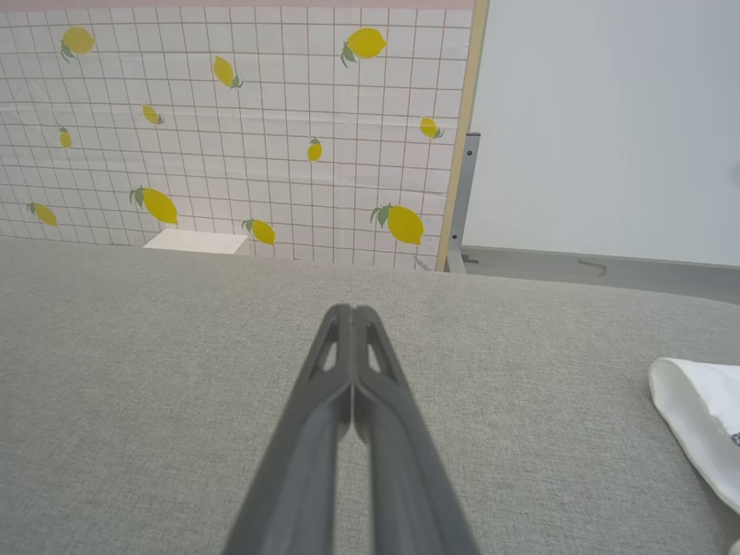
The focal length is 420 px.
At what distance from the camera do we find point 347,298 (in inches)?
15.62

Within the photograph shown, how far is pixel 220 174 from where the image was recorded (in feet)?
3.066

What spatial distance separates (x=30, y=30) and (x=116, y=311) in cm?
85.7

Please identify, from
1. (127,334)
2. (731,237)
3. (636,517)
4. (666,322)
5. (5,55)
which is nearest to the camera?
(636,517)

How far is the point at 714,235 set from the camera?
1.075 meters

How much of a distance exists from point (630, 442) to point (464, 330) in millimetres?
136

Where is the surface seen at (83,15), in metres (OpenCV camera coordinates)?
(-0.571, -0.526, 0.784)

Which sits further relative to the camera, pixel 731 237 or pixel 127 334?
pixel 731 237

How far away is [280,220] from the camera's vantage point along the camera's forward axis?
97.9 cm

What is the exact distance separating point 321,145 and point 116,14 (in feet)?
1.564

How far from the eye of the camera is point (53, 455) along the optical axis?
23.4 cm

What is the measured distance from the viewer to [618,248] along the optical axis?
111.8 cm

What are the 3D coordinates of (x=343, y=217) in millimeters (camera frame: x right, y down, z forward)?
(-59, -136, 959)

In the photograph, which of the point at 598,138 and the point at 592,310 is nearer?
the point at 592,310

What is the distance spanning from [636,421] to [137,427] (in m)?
0.326

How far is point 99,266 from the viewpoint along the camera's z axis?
42.9 centimetres

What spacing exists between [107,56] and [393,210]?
68.1 cm

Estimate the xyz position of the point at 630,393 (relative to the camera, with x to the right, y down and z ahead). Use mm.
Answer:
(187, 84, 315)

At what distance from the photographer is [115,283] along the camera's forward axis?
15.71 inches

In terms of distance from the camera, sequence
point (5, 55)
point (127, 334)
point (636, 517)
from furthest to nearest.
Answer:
point (5, 55)
point (127, 334)
point (636, 517)

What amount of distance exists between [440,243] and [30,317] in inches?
30.76

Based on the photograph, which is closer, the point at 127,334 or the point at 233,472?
the point at 233,472

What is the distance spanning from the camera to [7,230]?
1.082 meters
